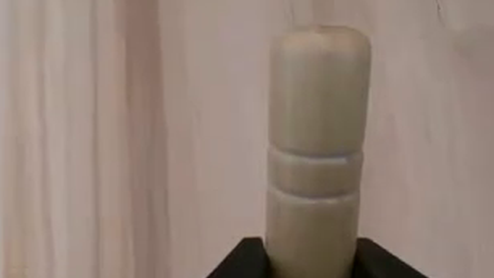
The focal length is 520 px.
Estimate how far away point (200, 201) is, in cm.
35.2
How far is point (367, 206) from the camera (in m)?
0.341
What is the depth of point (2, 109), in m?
0.380
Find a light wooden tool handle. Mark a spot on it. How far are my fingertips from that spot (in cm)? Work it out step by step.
Where the fingertips would meet: at (309, 267), depth: about 11.0 cm
Light wooden tool handle: at (323, 55), depth: about 8.1 cm
Ahead = object depth - fingertip depth = 8.1 - 11.0 = -2.9 cm
Right of the fingertips: about 0.0 cm
Down from the fingertips: about -3.8 cm
Straight-line distance = sqrt(ahead^2 + right^2 + down^2) = sqrt((-2.9)^2 + 0.0^2 + (-3.8)^2) = 4.8 cm
